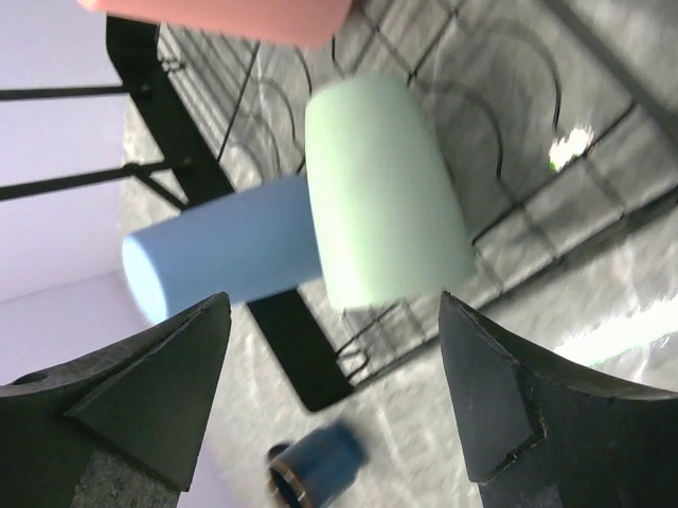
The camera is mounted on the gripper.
Q1. Tell me the distance from the viewpoint to point <459, 294>. (Unit: millimetres) Tell me briefly.
A1. Close to 275 mm.

Q2. From the camera's point of view, is point <422, 193> or point <222, 385> farther away? Answer in a sentence.
A2. Point <222, 385> sits farther back.

Q3. does point <134, 467> sit closer to the lens than point <101, 151> does
Answer yes or no.
A3. yes

Q4. How far does the camera sit from point <63, 133> in millimetres? Tell me briefly.
A4. Around 597 mm.

Q5. Tell me how far it is between point <459, 294> and point <101, 151>. (Unit: millimetres) Tell me briefly.
A5. Just about 640 mm.

Q6. Point <485, 160> is how far from the camera in millimetres? Answer in a sentence.
A6. That's 234 mm.

Q7. Straight-line distance, point <134, 467> to point <422, 193> in millimetres? Tell me briefly.
A7. Looks like 145 mm.

